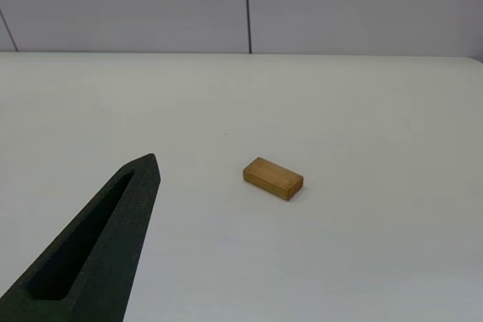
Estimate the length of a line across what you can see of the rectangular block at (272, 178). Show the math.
Real span ~ 6.3 cm
Edges: (247, 166), (299, 191)
Apparent span = sqrt((299 - 247)**2 + (191 - 166)**2) = 58 px
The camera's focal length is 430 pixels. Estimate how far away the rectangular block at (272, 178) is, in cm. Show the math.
Distance from the camera = focal length * real span / apparent span = 430 * 6.3 / 58 = 46.7 cm
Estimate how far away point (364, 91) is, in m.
0.62
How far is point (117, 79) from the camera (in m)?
0.66
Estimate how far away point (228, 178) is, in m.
0.47
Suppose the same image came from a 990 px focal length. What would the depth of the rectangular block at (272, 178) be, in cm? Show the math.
Distance from the camera = focal length * real span / apparent span = 990 * 6.3 / 58 = 107.5 cm
